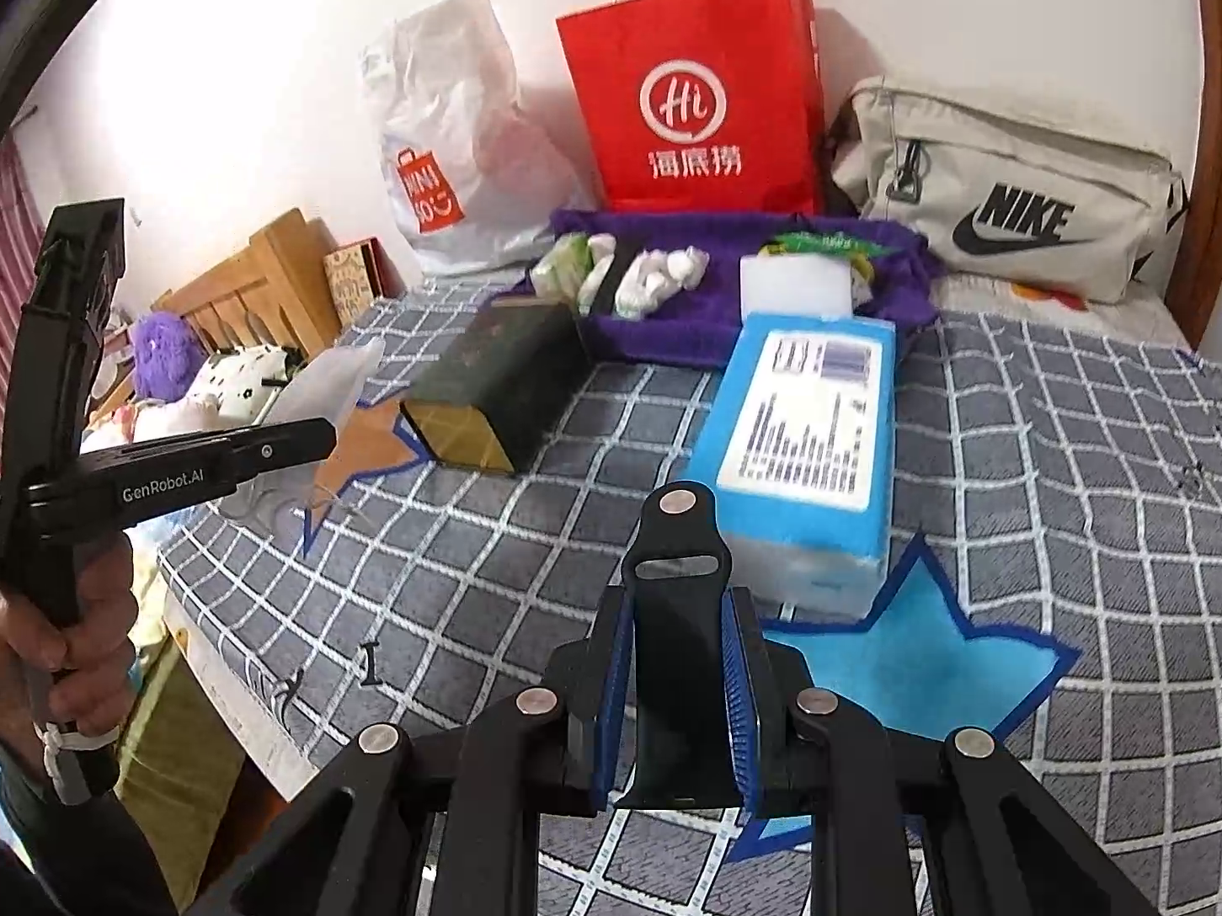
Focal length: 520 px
The z-distance from the camera to the purple towel is 33.7 cm.
The width of the tissue pack at (x=794, y=450) is 8.9 cm.
distance from the blue star at (x=911, y=663) to the purple towel at (x=696, y=328) is roughly 24.3 cm
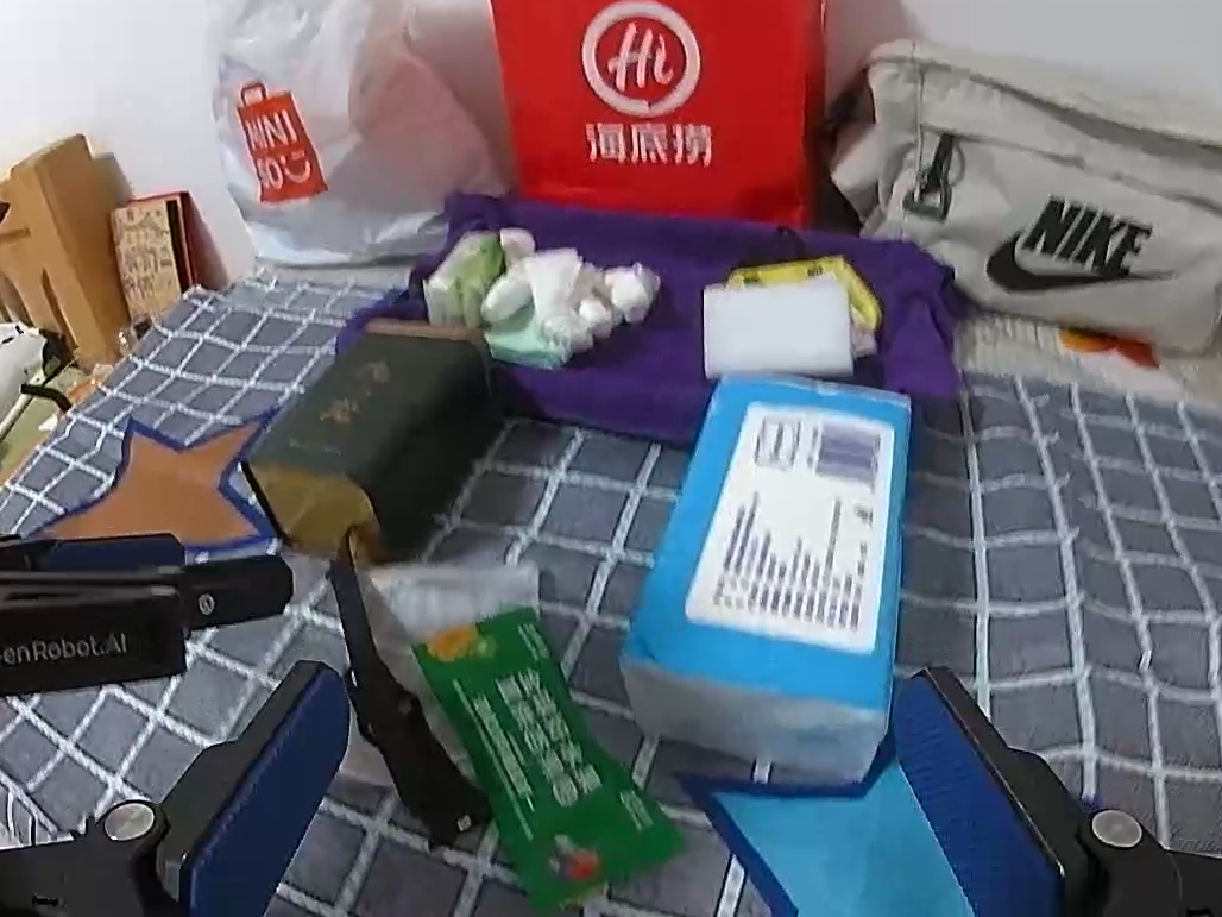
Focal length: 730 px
The z-distance from the camera to the blue tissue pack is 23.3 cm.
The width of the blue tissue pack is 8.7 cm.
distance from the white sponge block at (x=757, y=328) to the blue tissue pack at (x=763, y=629) is roughly 20.2 cm
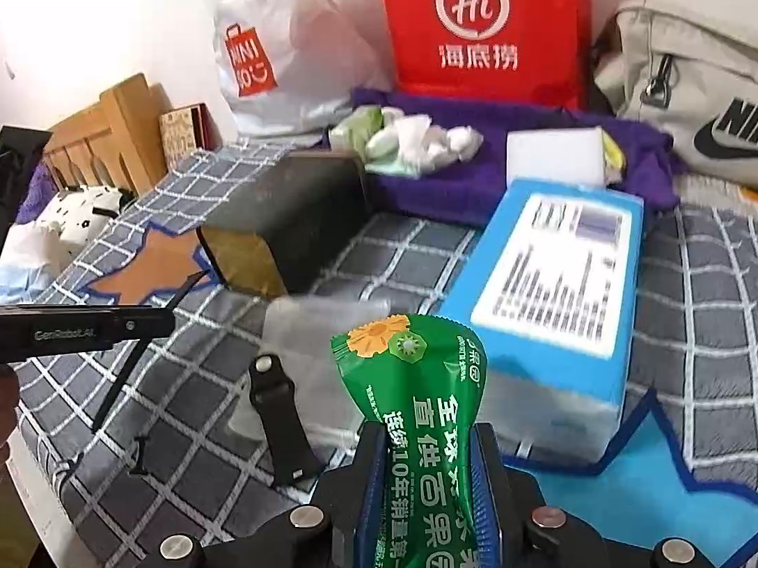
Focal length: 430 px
The z-distance from the camera to the cloth at (x=463, y=193) is 31.0 cm.
The width of the blue box is 8.8 cm.
distance from the cloth at (x=463, y=193) to the blue box at (x=544, y=287) is roughly 14.2 cm
